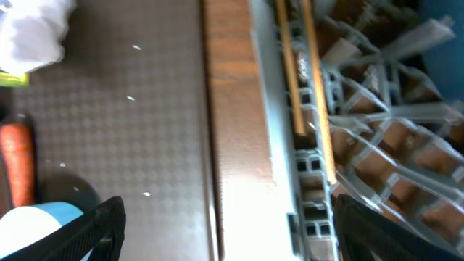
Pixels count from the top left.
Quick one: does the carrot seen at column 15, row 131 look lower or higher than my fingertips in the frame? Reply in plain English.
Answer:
The carrot seen at column 15, row 131 is higher in the frame.
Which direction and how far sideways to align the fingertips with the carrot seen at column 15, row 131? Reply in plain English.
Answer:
About 27.9 centimetres left.
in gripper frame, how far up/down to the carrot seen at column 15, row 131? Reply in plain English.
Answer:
Move the gripper 5.7 centimetres down.
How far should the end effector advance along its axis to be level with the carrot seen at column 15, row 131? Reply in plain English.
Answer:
Still 20.0 centimetres.
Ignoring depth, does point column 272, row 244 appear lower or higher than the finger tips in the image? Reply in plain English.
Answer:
In the image, point column 272, row 244 appears lower than the finger tips.
